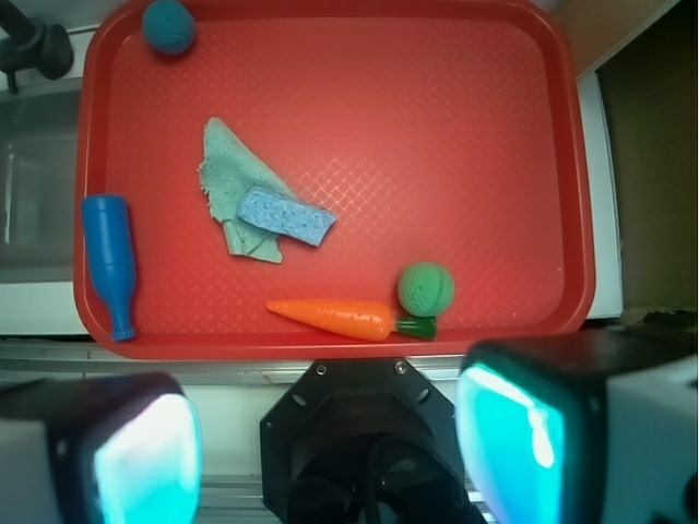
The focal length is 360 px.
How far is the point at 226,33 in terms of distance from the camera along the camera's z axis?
30.1 cm

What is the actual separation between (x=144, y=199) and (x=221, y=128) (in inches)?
3.40

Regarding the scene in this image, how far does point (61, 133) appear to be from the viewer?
0.989 ft

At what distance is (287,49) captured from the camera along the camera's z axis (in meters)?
0.301

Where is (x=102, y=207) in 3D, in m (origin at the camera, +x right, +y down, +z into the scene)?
(-0.172, -0.044, 0.262)

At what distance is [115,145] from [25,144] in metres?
0.096

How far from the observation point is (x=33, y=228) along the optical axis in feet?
0.978

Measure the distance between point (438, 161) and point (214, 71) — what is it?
20.4 cm

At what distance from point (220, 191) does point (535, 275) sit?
0.267 metres

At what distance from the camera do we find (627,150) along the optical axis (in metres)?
0.288

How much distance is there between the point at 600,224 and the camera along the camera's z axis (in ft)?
0.997

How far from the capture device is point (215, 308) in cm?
28.7

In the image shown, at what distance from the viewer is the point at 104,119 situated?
0.958ft

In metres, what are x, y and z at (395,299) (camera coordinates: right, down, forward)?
(0.051, 0.026, 0.290)

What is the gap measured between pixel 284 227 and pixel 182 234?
0.086 metres

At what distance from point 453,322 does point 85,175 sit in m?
0.319

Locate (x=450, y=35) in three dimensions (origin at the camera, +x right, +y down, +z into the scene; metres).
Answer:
(0.104, -0.204, 0.305)

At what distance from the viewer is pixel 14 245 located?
0.297 meters
